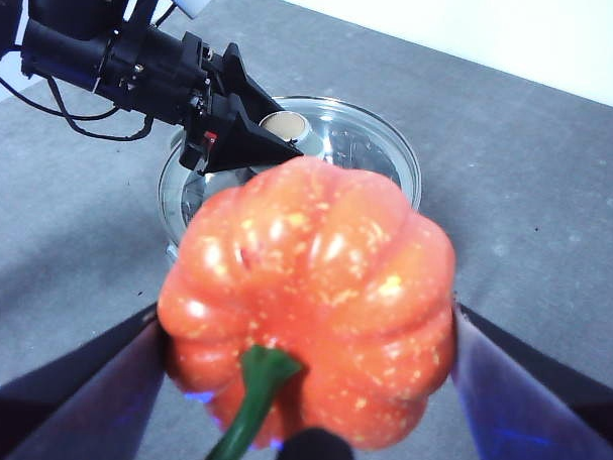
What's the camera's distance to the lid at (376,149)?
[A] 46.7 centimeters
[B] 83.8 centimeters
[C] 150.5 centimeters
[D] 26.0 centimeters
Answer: [A]
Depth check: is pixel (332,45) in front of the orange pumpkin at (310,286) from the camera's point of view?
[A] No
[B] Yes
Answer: [A]
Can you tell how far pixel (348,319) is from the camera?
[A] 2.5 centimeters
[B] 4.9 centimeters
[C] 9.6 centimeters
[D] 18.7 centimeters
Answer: [C]
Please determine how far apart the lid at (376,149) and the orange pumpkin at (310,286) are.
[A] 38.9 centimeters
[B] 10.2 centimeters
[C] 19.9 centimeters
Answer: [A]
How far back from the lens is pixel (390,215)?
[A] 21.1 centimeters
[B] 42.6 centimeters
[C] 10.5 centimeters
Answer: [C]
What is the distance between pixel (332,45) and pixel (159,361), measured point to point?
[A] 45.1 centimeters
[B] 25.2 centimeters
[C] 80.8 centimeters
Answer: [C]
